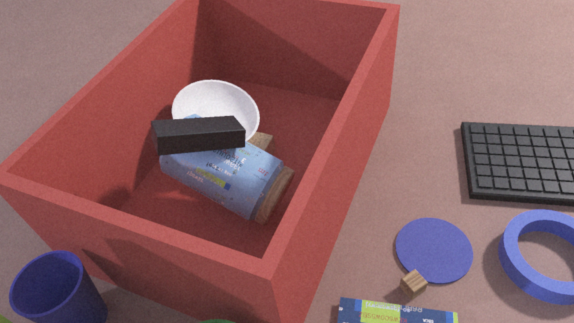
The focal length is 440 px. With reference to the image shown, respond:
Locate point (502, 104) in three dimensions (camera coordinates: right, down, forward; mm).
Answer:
(324, -86, 667)

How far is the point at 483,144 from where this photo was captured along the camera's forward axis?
0.595m

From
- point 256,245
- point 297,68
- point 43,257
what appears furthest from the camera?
point 297,68

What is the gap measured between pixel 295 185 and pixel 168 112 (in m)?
0.216

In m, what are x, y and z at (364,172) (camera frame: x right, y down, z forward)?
(0.105, 0.015, 0.603)

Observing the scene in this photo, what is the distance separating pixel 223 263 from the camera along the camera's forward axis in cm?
33.8

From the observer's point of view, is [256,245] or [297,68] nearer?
[256,245]

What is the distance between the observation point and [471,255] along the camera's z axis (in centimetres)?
50.4

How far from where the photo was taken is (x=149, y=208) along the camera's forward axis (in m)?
0.591

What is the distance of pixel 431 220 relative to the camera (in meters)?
0.539

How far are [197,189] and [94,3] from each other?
702mm

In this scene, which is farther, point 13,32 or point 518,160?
point 13,32

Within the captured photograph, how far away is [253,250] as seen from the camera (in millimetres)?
535

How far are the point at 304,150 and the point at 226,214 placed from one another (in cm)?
14.7

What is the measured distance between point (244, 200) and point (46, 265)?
0.704 ft

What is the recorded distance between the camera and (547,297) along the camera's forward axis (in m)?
0.459

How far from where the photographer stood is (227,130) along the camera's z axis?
1.551ft

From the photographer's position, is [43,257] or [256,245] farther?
[256,245]

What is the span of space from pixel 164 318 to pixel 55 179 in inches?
7.61

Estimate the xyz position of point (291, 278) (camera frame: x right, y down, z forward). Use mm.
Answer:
(4, 100, 381)

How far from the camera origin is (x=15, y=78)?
2.718 feet

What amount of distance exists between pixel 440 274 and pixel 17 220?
54.9 centimetres

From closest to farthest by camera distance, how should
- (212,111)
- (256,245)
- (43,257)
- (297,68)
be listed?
(43,257)
(256,245)
(212,111)
(297,68)
